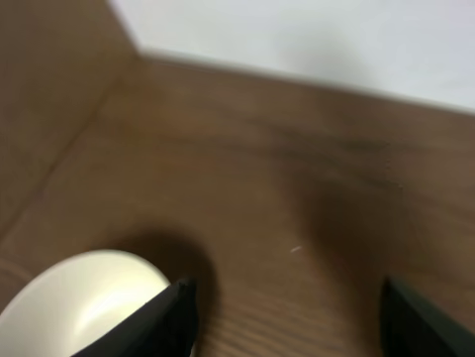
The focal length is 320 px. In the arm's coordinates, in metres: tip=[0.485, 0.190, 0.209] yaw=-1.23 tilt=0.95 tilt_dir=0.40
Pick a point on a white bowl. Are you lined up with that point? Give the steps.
White bowl: pixel (75, 301)
Where the gripper would land, going straight down: (299, 332)
Gap right in the image ≈ -0.202 m
Gap up in the image ≈ 0.022 m
Image right, in the arm's axes = (cos(yaw), sin(yaw)) = (cos(-1.23), sin(-1.23)) = (0.334, -0.942)
Image up, in the arm's axes = (-sin(yaw), cos(yaw)) = (0.942, 0.334)
Move = gap right × image right + gap up × image up = -0.202 × (0.334, -0.942) + 0.022 × (0.942, 0.334) = (-0.047, 0.198) m
Goal = tip + move = (0.485, 0.190) + (-0.047, 0.198) = (0.438, 0.388) m
Length of the move = √((-0.047)² + 0.198²) = 0.204 m
Lined up (within 0.02 m)? 0.204 ≥ 0.02, so no
